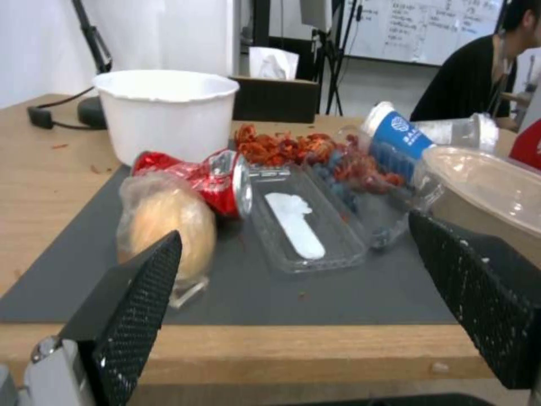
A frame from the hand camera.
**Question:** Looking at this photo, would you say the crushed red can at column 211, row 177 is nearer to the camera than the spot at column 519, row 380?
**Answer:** Nope

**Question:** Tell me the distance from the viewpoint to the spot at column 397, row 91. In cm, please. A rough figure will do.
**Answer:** 284cm

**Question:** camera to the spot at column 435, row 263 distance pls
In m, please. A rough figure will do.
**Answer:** 0.10m

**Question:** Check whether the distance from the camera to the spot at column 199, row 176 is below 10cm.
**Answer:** Nope

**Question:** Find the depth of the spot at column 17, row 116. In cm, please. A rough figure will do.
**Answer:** 59cm

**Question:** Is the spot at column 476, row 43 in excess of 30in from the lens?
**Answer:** Yep

